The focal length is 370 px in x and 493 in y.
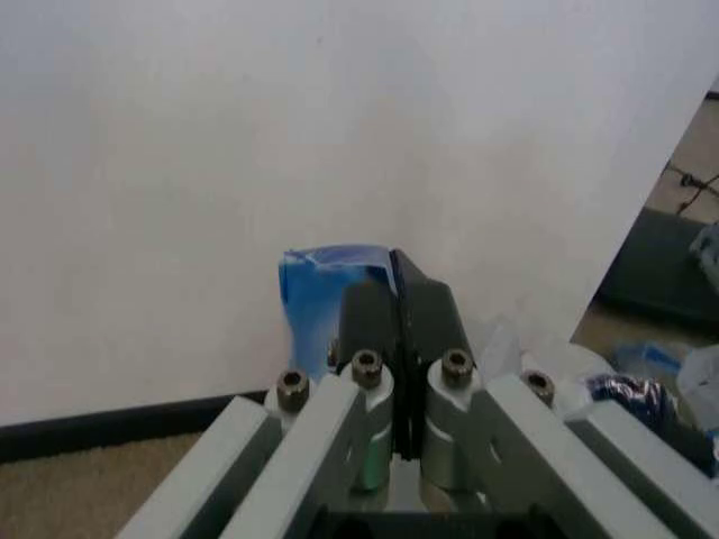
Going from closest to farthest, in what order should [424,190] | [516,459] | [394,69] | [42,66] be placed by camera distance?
[516,459], [42,66], [394,69], [424,190]

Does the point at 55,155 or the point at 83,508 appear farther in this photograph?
the point at 83,508

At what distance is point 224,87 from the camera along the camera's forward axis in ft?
1.067

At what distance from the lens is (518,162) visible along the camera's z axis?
0.461 m

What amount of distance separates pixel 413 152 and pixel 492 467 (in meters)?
0.362

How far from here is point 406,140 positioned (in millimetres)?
402

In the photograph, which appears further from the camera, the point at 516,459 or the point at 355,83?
the point at 355,83

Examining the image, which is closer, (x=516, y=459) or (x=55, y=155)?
(x=516, y=459)

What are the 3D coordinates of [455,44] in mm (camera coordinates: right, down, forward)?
(100, -172, 366)

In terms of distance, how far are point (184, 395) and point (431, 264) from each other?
0.361 meters

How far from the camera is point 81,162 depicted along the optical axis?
32.2 centimetres

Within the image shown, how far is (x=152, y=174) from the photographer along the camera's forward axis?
343 mm

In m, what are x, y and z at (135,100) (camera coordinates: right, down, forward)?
(-0.189, -0.110, 0.311)

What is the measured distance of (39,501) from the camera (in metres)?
0.452

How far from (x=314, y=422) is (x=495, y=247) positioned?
0.499m

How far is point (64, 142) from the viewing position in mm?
311

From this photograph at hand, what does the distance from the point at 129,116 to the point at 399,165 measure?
0.265 metres

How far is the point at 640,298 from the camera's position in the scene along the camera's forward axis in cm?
90.8

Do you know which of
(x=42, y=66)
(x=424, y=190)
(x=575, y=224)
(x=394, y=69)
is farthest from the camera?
(x=575, y=224)

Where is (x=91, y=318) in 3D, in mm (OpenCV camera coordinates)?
(-289, 38, 397)

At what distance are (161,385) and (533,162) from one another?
1.730 ft

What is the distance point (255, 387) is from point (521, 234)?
1.369 ft

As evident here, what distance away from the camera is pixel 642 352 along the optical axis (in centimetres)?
77.3
